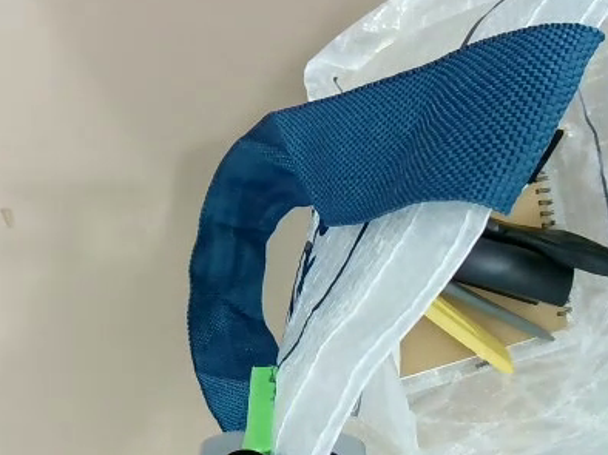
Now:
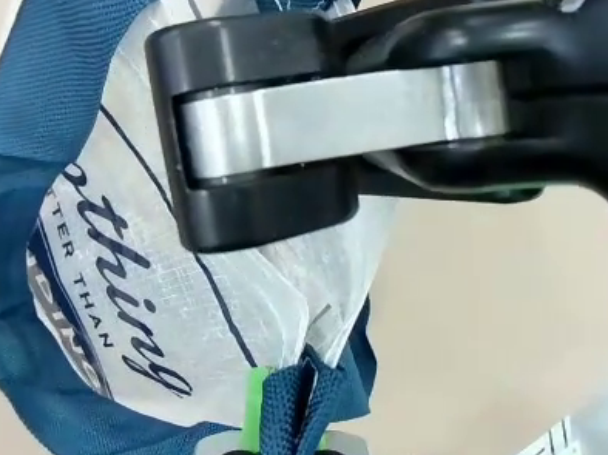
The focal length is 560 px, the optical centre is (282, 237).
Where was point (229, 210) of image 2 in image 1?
moved
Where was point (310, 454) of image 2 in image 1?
on the gripper
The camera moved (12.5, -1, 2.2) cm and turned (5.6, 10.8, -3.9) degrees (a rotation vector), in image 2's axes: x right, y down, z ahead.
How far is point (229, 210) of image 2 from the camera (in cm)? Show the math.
Same point in image 1: it moved, so can't triangulate
Depth: about 6.0 cm
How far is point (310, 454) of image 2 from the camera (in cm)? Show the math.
Same point in image 1: it moves with the camera, so can't triangulate
Depth: about 10.7 cm
